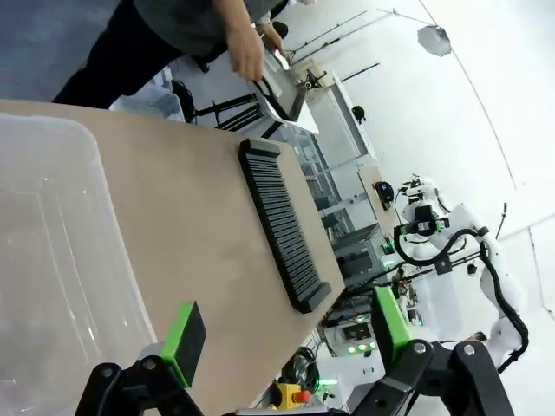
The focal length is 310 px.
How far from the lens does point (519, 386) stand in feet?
7.778

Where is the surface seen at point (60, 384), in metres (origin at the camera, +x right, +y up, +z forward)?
(-0.254, -0.201, 0.265)

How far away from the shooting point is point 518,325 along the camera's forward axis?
65.4cm

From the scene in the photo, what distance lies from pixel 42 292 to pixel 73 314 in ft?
0.162

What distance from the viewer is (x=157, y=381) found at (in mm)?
95

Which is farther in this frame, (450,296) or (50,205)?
(450,296)

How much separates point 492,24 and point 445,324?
161.16 inches

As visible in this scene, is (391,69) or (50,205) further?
(391,69)

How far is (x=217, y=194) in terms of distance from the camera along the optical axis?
685 millimetres

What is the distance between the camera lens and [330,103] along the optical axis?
4189mm

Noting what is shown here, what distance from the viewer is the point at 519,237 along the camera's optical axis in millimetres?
3419

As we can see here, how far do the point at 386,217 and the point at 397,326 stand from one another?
104.72 inches

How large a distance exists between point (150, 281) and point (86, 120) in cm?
28.1

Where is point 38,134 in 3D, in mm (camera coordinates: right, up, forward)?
(-272, 88, 277)

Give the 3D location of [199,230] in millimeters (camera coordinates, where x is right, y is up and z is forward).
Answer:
(-149, -36, 593)

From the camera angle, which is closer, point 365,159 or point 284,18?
point 365,159

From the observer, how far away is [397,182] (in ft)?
13.508

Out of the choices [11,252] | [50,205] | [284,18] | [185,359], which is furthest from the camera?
[284,18]

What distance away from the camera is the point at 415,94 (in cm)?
384.3

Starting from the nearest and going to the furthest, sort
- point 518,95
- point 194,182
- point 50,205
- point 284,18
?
point 50,205, point 194,182, point 518,95, point 284,18

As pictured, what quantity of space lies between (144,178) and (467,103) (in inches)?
172.17

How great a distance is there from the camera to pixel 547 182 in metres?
3.148

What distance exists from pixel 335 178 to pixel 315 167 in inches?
14.64
